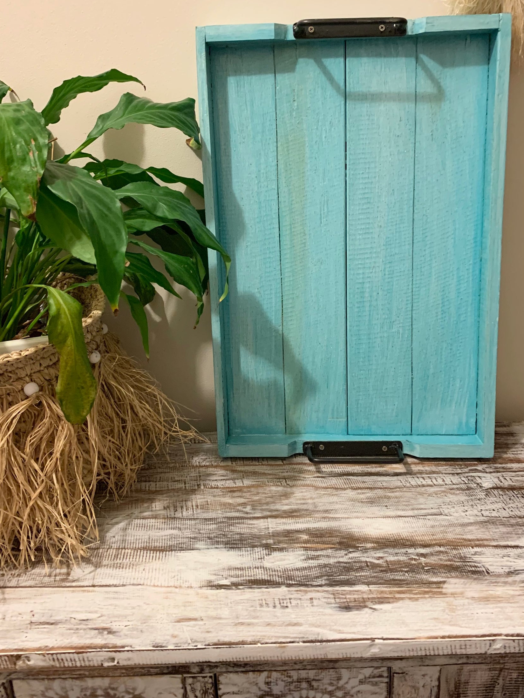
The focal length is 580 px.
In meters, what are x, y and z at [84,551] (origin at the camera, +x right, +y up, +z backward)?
(-0.22, -0.25, -0.74)

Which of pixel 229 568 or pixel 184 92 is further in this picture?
pixel 184 92

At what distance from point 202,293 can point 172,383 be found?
292mm

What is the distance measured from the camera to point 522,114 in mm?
923

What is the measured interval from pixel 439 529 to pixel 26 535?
0.53m

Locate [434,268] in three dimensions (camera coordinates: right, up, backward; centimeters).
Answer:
(27, 13, -90)

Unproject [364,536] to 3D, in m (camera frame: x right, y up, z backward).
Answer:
(0.14, -0.25, -0.77)

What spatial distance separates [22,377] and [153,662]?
13.8 inches

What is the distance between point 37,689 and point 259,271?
2.00 ft

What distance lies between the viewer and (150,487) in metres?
0.90

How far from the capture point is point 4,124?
0.54 metres

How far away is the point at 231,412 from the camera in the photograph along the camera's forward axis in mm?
976

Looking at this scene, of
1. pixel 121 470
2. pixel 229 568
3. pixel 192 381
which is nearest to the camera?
pixel 229 568

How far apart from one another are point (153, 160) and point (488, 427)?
701 millimetres

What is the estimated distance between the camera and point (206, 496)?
87 cm

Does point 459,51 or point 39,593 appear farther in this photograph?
point 459,51

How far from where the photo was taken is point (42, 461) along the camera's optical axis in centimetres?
73

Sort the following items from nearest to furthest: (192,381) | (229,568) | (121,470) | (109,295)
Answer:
(109,295) → (229,568) → (121,470) → (192,381)

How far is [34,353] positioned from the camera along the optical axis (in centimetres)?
71

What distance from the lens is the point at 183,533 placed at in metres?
0.79

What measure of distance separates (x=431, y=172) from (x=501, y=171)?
0.32ft

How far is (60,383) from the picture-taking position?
64 cm

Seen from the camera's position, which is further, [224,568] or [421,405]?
[421,405]
